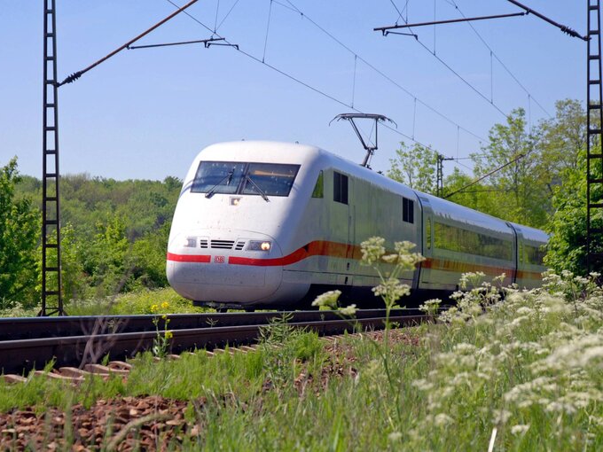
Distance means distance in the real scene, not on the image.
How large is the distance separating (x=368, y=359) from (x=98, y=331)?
4411mm

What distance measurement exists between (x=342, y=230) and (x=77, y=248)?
55.9 metres

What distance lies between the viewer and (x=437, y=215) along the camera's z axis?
2229 cm

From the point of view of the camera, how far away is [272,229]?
1436 cm

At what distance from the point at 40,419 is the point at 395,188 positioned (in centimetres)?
1532

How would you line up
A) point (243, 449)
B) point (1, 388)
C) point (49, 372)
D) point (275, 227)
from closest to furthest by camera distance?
point (243, 449), point (1, 388), point (49, 372), point (275, 227)

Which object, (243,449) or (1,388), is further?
(1,388)

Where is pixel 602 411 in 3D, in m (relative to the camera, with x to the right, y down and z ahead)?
(1.50, 0.92, 4.43)

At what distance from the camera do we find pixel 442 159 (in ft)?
184

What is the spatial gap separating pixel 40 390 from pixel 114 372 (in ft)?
3.32

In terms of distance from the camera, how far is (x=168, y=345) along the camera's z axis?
359 inches

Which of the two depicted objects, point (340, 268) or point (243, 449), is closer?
point (243, 449)

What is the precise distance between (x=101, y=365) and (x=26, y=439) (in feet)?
10.7

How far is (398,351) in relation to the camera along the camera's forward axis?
7.19 meters

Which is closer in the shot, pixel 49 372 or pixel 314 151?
pixel 49 372

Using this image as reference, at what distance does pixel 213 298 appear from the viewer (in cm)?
1467

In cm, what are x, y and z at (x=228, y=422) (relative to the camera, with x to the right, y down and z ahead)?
(-33, 89, 406)

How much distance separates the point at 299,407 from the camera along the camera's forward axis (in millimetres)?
4227

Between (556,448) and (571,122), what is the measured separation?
62.5 m

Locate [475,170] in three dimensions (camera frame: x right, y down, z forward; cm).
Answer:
(1205, -383, 6163)

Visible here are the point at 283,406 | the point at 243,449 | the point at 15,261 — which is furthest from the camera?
the point at 15,261

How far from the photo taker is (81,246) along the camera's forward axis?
69.9 meters

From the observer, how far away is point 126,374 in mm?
6628
